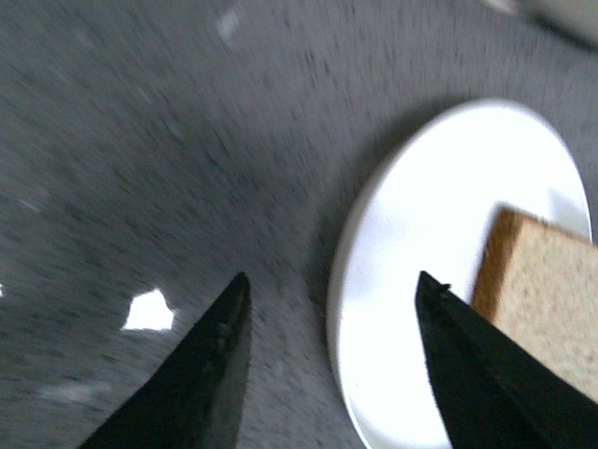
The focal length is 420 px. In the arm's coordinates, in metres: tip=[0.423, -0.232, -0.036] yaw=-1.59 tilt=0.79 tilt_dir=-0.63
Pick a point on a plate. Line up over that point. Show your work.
Plate: pixel (422, 215)
Spot straight below the gripper: (235, 274)
Error right in the image: about 0.088 m
Error up in the image: about 0.027 m
Image right, in the arm's axes = (cos(yaw), sin(yaw)) = (cos(-1.59), sin(-1.59)) = (-0.019, -1.000)
Image up, in the arm's axes = (-sin(yaw), cos(yaw)) = (1.000, -0.019)
Move = error right * image right + error up * image up = 0.088 * (-0.019, -1.000) + 0.027 * (1.000, -0.019) = (0.025, -0.089) m
Goal = tip + move = (0.423, -0.232) + (0.025, -0.089) = (0.448, -0.321) m
Length of the move = sqrt(0.025^2 + (-0.089)^2) = 0.092 m
Already lined up (within 0.02 m)? 0.092 >= 0.02, so no
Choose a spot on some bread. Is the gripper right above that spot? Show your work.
Bread: pixel (550, 287)
Spot straight below the gripper: (235, 274)
Error right in the image: about 0.162 m
Error up in the image: about -0.007 m
Image right, in the arm's axes = (cos(yaw), sin(yaw)) = (cos(-1.59), sin(-1.59)) = (-0.019, -1.000)
Image up, in the arm's axes = (-sin(yaw), cos(yaw)) = (1.000, -0.019)
Move = error right * image right + error up * image up = 0.162 * (-0.019, -1.000) + (-0.007) * (1.000, -0.019) = (-0.010, -0.162) m
Goal = tip + move = (0.423, -0.232) + (-0.010, -0.162) = (0.413, -0.394) m
Length of the move = sqrt((-0.010)^2 + (-0.162)^2) = 0.162 m
Lined up (within 0.02 m)? 0.162 >= 0.02, so no
